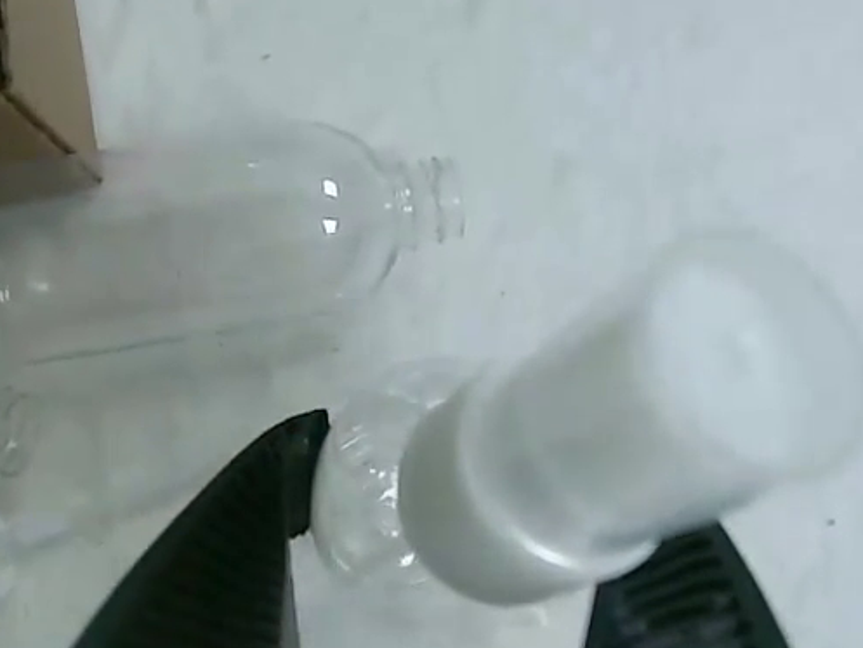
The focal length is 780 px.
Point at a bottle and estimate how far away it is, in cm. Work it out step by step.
Position in the image: (282, 228)
Edge pixels: (159, 155), (196, 334)
Size in the image = sqrt((196 - 159)**2 + (334 - 155)**2) = 183 px
True size ~ 4.8 cm
Distance from the camera = focal length * true size / size in the image = 780 * 4.8 / 183 = 20.5 cm
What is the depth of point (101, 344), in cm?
19.2
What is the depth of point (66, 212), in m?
0.19
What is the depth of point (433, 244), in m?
0.20
